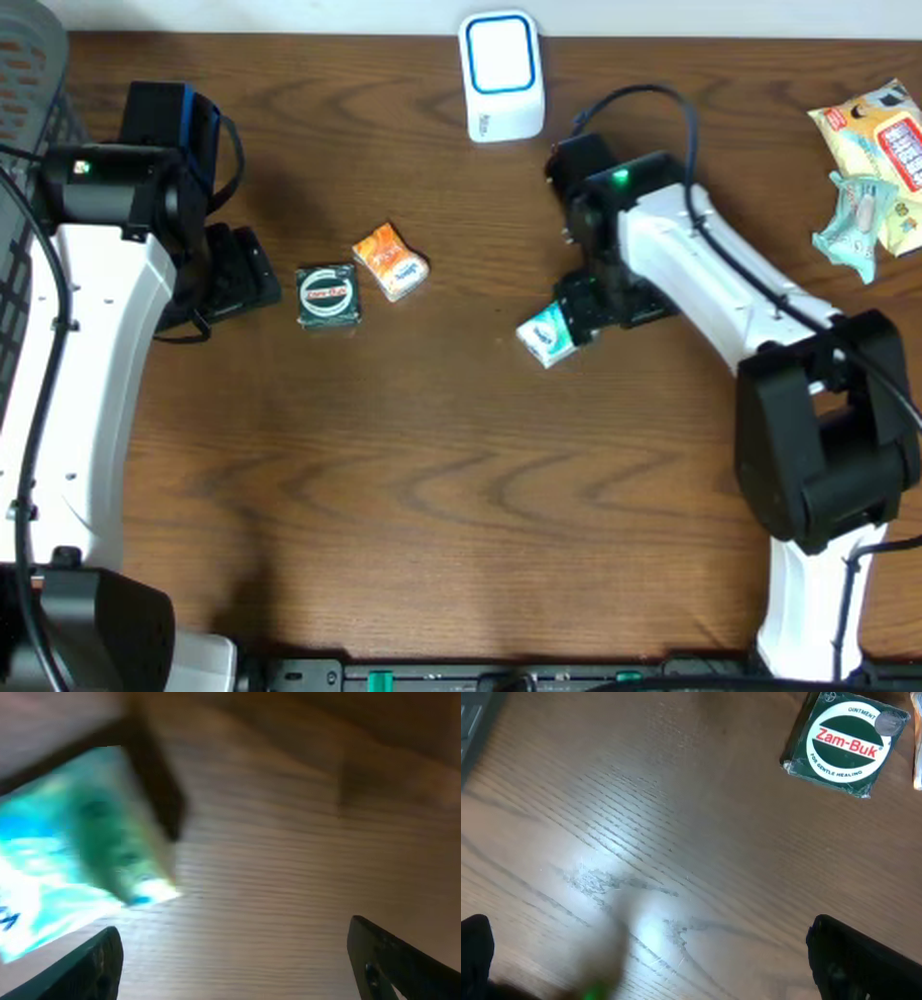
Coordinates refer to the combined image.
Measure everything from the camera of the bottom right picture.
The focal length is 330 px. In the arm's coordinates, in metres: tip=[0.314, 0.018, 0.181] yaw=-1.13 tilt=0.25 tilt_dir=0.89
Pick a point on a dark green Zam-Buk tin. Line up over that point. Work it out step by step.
Dark green Zam-Buk tin: at (846, 741)
Spot straight below the gripper: (669, 806)
Error right in the picture ~ 0.123 m
Error up in the picture ~ 0.057 m
Picture right, in the arm's axes = (cos(yaw), sin(yaw)) = (cos(-1.13), sin(-1.13)) = (0.427, -0.904)
Picture up, in the arm's axes = (-sin(yaw), cos(yaw)) = (0.904, 0.427)
Move = error right * picture right + error up * picture up = 0.123 * (0.427, -0.904) + 0.057 * (0.904, 0.427) = (0.104, -0.087) m
New position = tip + move = (0.314, 0.018) + (0.104, -0.087) = (0.418, -0.069) m
Length of the move = sqrt(0.104**2 + (-0.087)**2) = 0.136 m
Lined up before the move (within 0.02 m)? 0.136 >= 0.02, so no
